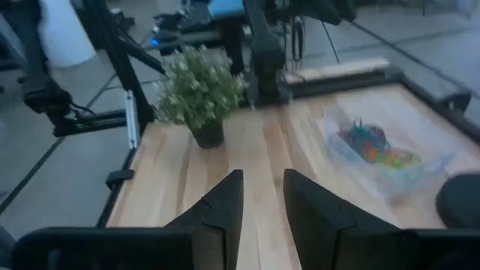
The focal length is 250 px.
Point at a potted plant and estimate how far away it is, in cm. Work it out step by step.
Position in the image: (199, 86)
Endpoints: (166, 82), (231, 109)
Size in the image = sqrt((231 - 166)**2 + (109 - 82)**2) = 70 px
Real size ~ 13.1 cm
Distance = focal length * real size / size in the image = 250 * 13.1 / 70 = 46.8 cm
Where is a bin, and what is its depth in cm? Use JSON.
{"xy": [420, 176], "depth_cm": 43.2}
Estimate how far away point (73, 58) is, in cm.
339.6
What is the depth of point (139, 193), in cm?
49.5
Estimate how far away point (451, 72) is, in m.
2.28
